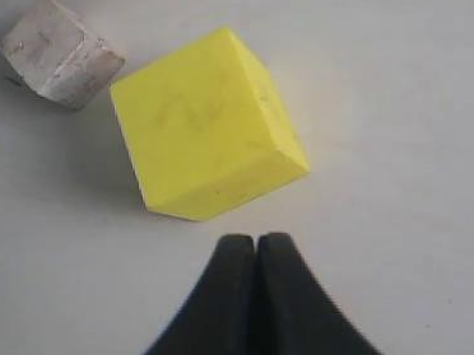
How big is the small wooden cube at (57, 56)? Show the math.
True size ~ 5.3 cm
Endpoints: (19, 22), (97, 91)
Size in pixels = sqrt((97 - 19)**2 + (91 - 22)**2) = 104 px
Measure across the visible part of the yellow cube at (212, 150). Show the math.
True size ~ 7.7 cm
Endpoints: (170, 55), (236, 205)
Size in pixels = sqrt((236 - 170)**2 + (205 - 55)**2) = 164 px
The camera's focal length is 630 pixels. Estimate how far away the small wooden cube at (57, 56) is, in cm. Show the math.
Depth = focal length * true size / size in pixels = 630 * 5.3 / 104 = 32.1 cm
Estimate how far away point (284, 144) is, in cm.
25.9
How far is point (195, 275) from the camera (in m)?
0.304
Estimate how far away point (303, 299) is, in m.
0.091
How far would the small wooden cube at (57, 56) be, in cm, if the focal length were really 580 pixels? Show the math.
Depth = focal length * true size / size in pixels = 580 * 5.3 / 104 = 29.6 cm
